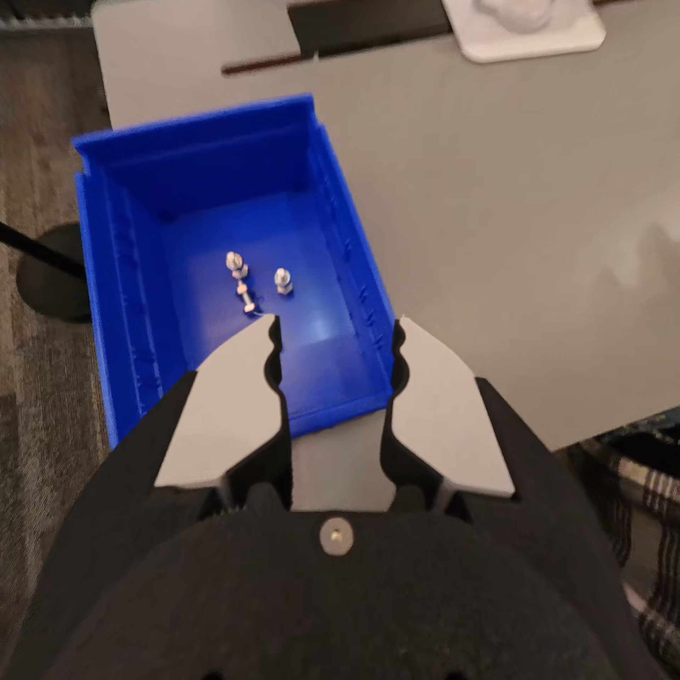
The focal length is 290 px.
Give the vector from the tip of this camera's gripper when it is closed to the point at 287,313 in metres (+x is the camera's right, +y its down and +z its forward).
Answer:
(-0.058, -0.020, 0.177)

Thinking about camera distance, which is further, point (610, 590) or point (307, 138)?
point (307, 138)

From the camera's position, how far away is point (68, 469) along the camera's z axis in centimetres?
96.1

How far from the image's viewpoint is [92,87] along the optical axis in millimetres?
1301

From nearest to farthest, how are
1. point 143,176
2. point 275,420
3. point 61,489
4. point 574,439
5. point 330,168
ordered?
point 275,420
point 330,168
point 143,176
point 574,439
point 61,489

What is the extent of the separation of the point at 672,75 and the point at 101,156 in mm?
763

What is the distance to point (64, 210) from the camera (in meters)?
1.169

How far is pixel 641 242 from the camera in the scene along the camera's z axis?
0.361m

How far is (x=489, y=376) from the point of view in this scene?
12.51 inches

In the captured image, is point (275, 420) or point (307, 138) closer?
point (275, 420)

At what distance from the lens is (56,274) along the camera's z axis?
103.5 cm

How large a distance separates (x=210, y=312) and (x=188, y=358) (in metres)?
0.054

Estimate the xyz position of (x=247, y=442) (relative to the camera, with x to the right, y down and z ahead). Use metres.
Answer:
(-0.022, 0.025, 0.069)

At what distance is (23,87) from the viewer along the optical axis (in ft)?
4.222

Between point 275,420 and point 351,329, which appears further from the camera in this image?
point 351,329

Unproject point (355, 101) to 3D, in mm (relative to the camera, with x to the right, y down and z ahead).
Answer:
(21, -328, 392)

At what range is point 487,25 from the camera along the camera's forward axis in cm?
42.7

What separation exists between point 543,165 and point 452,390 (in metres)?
0.452

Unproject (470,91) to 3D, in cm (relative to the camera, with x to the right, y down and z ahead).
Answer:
(18.4, -35.2, 40.4)

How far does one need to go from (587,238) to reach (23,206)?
1.843 meters

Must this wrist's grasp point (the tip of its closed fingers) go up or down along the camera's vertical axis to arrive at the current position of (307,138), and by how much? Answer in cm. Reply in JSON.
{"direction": "up", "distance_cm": 20.2}

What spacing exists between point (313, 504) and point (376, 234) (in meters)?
0.307

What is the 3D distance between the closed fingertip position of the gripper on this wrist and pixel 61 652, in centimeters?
12.3

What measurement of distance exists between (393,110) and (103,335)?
0.437 m

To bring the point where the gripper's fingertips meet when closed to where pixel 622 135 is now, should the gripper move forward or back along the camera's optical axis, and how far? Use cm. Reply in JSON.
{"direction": "forward", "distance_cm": 25.3}

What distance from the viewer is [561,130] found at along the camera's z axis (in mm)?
395

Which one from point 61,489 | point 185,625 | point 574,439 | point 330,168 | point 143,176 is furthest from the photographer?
point 61,489
